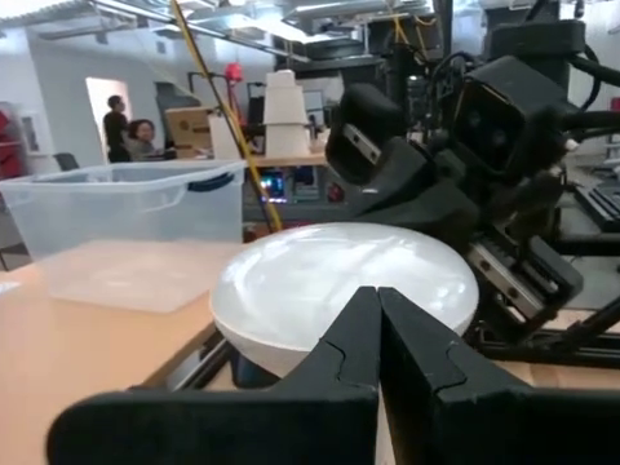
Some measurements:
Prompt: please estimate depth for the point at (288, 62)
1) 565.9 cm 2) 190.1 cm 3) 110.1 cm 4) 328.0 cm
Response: 1) 565.9 cm

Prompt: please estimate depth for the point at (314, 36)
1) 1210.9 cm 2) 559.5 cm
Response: 2) 559.5 cm

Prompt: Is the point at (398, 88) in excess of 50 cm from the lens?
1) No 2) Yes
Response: 2) Yes

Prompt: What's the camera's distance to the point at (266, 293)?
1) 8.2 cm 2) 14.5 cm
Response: 2) 14.5 cm

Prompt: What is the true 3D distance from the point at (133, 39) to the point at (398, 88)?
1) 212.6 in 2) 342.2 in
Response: 1) 212.6 in

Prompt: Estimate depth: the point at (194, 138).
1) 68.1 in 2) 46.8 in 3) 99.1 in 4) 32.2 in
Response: 3) 99.1 in

